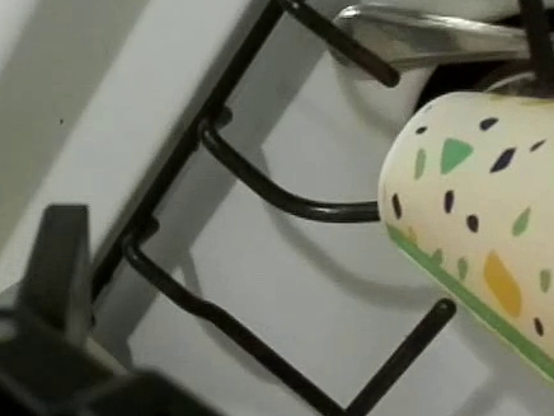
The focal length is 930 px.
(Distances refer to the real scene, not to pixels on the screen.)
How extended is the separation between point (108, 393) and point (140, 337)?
13.35 inches

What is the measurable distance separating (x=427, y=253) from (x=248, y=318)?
135 millimetres

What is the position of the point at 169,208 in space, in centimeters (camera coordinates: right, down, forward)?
(-4.6, 0.0, 39.5)

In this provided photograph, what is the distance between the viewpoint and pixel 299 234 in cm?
38.8

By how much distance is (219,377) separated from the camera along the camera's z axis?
419 mm

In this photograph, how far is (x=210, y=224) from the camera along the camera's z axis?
0.401 m

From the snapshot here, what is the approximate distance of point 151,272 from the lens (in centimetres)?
35.3

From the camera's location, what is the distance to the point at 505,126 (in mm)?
275

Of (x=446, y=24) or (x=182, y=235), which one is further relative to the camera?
(x=182, y=235)

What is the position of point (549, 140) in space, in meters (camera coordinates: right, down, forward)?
(0.071, -0.018, 0.257)

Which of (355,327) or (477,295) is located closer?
(477,295)

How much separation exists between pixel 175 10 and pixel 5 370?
0.265m

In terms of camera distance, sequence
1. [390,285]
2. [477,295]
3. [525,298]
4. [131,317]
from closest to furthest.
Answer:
1. [525,298]
2. [477,295]
3. [390,285]
4. [131,317]

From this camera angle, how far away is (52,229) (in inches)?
5.57

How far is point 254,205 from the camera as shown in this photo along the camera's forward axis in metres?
0.392

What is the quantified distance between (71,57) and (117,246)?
0.270 feet

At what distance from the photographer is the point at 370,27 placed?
1.152 ft

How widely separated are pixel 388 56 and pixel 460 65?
27mm

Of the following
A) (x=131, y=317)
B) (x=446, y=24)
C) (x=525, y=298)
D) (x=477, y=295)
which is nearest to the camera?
(x=525, y=298)

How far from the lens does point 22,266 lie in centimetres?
40.9

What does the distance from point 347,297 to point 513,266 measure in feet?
0.474

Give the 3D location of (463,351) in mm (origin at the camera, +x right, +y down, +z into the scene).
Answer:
(71, 55, 380)

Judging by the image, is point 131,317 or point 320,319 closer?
point 320,319
